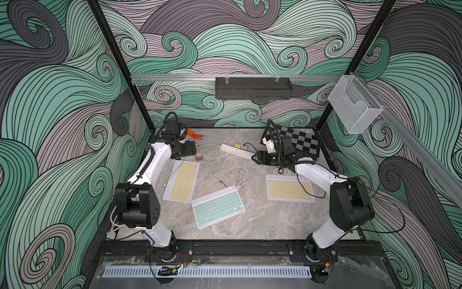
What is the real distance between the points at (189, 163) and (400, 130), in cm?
97.1
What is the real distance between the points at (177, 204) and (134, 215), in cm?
44.6
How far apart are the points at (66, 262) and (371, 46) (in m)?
1.532
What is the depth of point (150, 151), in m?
0.567
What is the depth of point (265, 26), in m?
0.803
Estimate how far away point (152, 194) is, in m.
0.463
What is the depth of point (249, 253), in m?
0.767
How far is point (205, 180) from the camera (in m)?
0.984
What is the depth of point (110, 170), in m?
0.841
